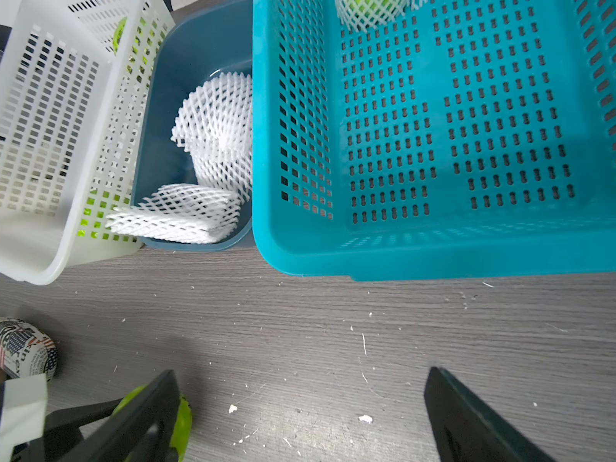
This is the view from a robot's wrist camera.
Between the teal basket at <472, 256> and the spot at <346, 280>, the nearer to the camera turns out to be the teal basket at <472, 256>.
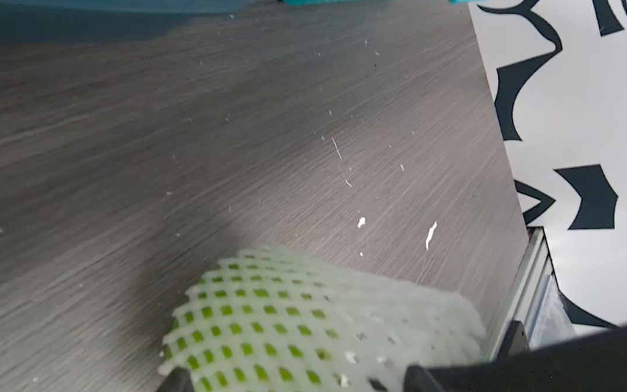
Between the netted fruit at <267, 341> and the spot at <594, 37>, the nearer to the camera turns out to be the netted fruit at <267, 341>.
